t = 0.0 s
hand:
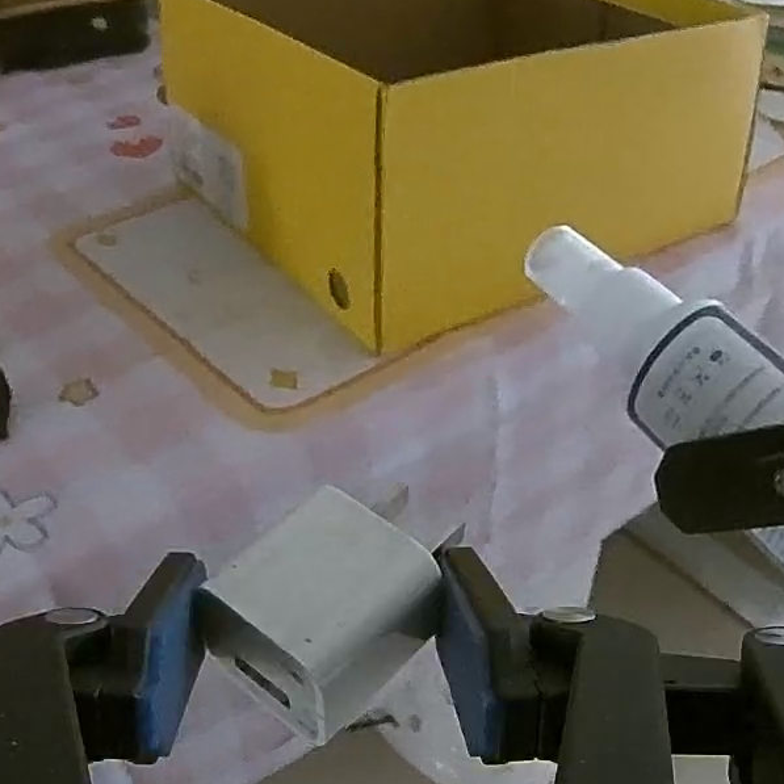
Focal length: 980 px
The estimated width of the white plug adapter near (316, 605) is 3 centimeters.
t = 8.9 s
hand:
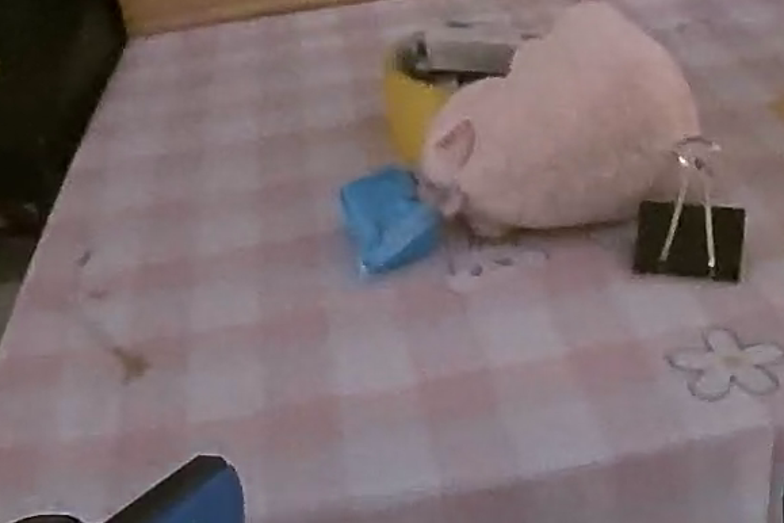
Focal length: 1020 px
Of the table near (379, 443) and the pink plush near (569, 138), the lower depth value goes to the table.
